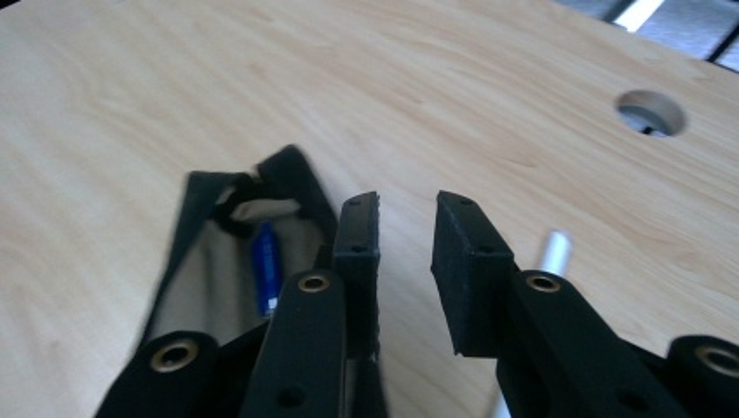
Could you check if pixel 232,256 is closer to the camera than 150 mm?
no

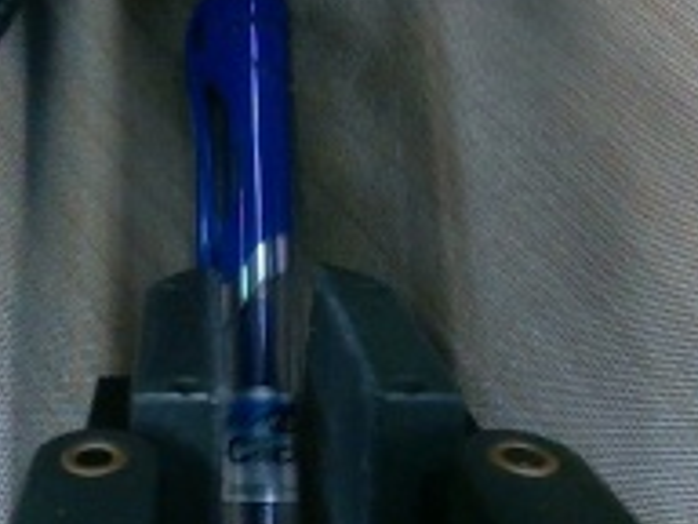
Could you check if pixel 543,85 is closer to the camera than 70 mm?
no

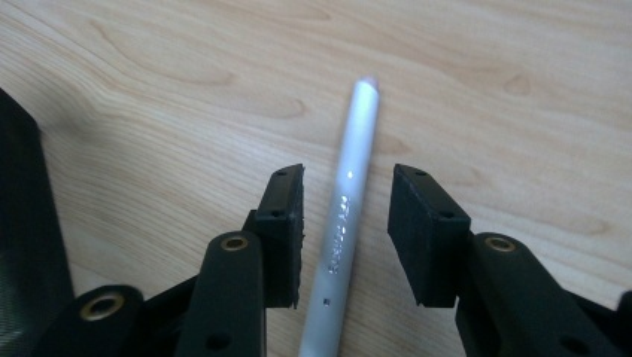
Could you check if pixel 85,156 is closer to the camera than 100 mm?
no

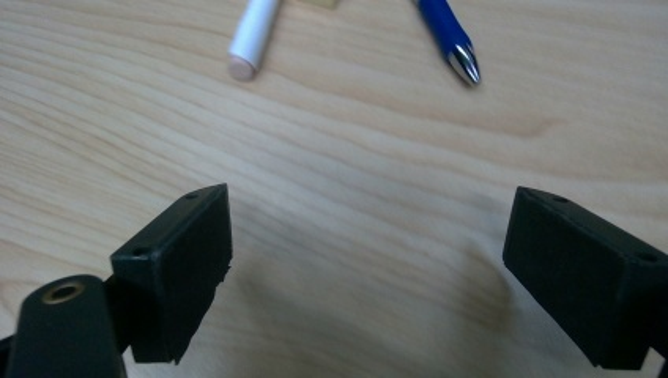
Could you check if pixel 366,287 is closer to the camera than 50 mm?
no

